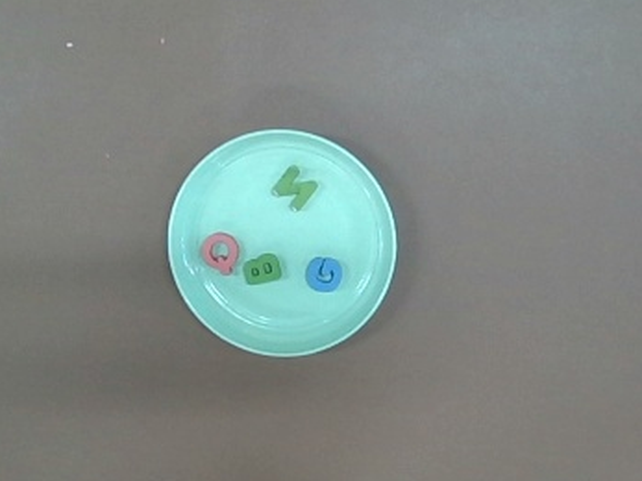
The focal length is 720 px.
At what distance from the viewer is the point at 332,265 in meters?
0.640

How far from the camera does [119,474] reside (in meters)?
0.692

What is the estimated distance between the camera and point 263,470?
679mm

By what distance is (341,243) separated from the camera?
63.9 cm

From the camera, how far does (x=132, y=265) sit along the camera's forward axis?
0.661 meters

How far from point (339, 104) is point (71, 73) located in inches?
9.26

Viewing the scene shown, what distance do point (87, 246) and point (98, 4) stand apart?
210 millimetres

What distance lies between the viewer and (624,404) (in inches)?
25.30

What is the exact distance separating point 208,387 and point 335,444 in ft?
0.436

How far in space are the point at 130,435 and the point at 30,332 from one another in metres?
0.136

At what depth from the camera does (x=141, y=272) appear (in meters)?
0.661

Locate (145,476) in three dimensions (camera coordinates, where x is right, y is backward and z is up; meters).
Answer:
(-0.172, -0.690, -0.231)

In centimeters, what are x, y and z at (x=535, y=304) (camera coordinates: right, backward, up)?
(19.3, -63.7, -5.8)

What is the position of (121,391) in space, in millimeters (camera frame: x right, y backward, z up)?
(-191, -680, -144)

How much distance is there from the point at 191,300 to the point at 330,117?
201mm

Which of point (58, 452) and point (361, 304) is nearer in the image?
point (361, 304)

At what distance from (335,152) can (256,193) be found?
3.19 inches

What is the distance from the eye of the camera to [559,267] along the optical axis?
2.068 ft

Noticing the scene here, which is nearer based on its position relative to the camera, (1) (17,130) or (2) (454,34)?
(2) (454,34)

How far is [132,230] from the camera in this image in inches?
25.85
